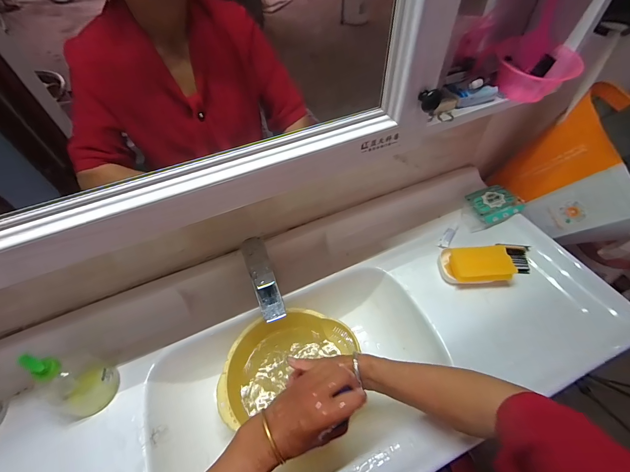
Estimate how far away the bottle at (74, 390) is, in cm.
46.4
